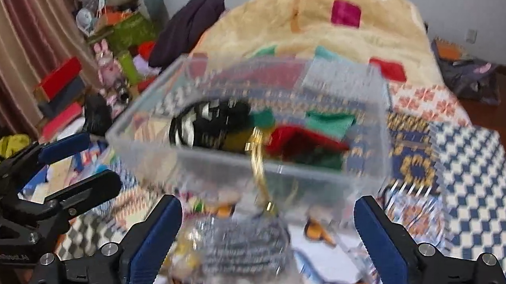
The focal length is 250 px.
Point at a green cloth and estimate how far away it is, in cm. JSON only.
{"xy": [333, 126], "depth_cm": 25.4}
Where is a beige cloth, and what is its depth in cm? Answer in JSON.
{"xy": [289, 17], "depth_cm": 65.6}
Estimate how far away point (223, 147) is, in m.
0.219
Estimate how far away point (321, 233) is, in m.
0.200
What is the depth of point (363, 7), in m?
0.607
